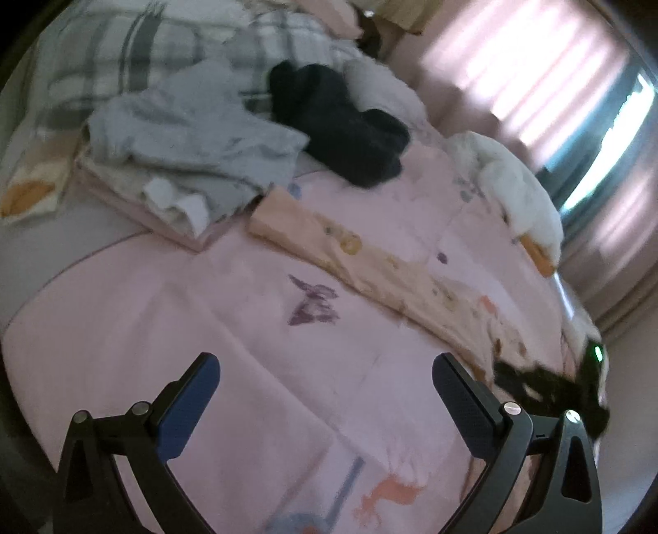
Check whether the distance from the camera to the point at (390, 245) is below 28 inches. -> Yes
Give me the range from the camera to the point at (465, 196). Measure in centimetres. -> The camera is 55.9 centimetres from the point at (465, 196).
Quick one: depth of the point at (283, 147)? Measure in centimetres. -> Roughly 27.4 centimetres.
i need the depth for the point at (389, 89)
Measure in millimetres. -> Close to 591 millimetres.
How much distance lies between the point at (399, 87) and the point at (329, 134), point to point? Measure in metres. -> I'd say 0.534 metres.
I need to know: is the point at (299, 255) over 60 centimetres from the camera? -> No
